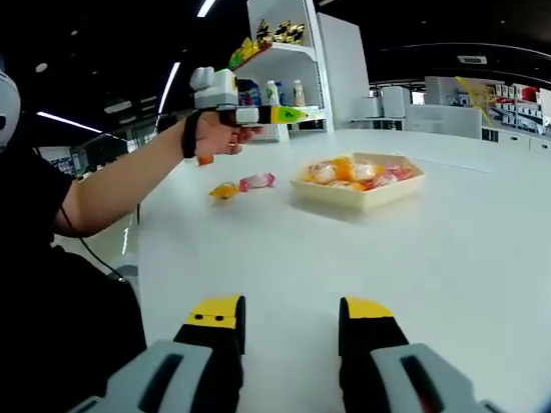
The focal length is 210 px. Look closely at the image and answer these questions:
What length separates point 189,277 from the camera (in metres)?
0.184

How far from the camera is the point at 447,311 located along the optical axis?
3.66 inches

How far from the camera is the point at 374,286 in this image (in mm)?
138

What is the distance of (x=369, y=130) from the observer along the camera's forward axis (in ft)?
3.293

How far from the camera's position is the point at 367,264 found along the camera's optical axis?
16.1 centimetres

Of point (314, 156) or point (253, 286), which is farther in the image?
point (314, 156)

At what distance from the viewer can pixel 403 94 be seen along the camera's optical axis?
185.6 centimetres

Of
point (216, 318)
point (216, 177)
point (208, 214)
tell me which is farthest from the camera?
point (216, 177)

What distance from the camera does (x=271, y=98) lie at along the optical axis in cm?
102.4

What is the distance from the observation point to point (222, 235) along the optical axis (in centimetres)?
25.4

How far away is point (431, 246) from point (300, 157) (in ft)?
1.601

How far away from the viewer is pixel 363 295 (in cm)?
13.4

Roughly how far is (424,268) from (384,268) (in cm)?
3.6

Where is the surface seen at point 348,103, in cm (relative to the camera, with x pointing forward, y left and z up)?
(259.4, -101.1, 145.4)

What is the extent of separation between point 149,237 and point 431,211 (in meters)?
0.389

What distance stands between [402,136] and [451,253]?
0.796m

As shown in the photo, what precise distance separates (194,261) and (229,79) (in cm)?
28.2

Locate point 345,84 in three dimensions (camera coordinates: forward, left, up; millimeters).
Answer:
(2509, -967, 1730)

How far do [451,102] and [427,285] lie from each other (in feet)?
24.334

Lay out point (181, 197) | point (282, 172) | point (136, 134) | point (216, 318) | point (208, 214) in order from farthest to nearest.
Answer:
1. point (136, 134)
2. point (282, 172)
3. point (181, 197)
4. point (208, 214)
5. point (216, 318)

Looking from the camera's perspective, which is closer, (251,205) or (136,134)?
(251,205)

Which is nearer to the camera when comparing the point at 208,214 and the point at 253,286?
the point at 253,286

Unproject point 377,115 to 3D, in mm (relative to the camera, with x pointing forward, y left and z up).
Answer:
(2241, -1261, 1137)
